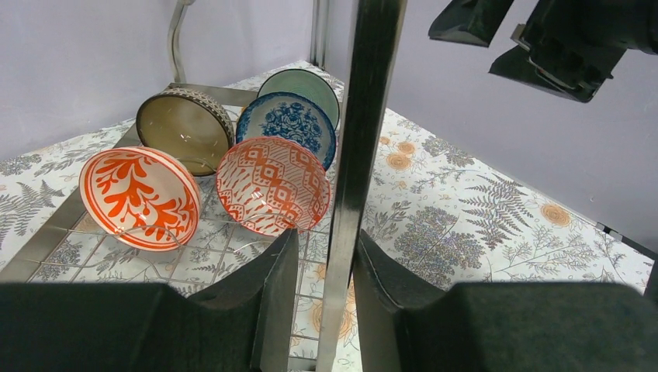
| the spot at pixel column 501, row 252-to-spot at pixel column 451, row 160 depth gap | 4.8 inches |
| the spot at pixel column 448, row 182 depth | 20.0 inches |
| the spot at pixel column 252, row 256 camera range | 15.3 inches |
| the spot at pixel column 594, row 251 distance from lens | 17.2 inches |
